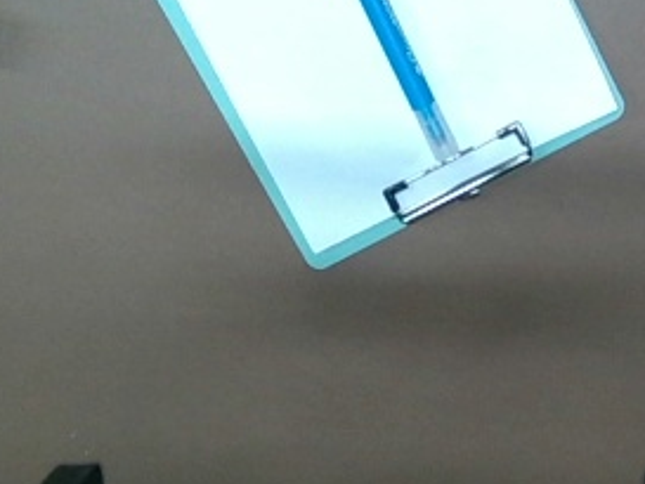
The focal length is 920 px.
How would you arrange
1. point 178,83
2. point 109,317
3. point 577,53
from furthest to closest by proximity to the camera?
point 109,317, point 178,83, point 577,53

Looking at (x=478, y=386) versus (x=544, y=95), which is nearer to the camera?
(x=544, y=95)

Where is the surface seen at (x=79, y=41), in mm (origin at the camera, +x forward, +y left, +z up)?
(570, 147, 123)

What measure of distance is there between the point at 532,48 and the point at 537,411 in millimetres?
237

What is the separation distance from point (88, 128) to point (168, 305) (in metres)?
0.123

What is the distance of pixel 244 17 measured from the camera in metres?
0.551

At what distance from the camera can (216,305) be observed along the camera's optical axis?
605 millimetres

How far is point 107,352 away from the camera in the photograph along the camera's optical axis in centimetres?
62.2

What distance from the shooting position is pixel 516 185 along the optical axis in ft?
1.834

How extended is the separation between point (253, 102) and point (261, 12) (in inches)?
2.15

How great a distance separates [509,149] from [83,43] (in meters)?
0.267

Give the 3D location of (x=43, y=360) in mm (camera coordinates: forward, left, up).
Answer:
(629, 178, -75)

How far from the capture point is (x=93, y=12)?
0.564 metres

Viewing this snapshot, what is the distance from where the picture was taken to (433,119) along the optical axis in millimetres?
549

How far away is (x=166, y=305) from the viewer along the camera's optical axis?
60.9 centimetres

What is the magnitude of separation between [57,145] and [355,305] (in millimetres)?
211

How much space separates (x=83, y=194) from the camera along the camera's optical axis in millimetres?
596

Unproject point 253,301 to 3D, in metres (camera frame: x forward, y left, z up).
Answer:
(0.601, 0.042, -0.037)

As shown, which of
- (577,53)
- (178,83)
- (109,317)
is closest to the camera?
(577,53)

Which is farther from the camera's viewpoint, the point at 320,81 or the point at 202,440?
the point at 202,440

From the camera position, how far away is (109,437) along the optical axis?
0.639 meters

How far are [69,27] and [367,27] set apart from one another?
0.181m

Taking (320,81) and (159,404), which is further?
(159,404)
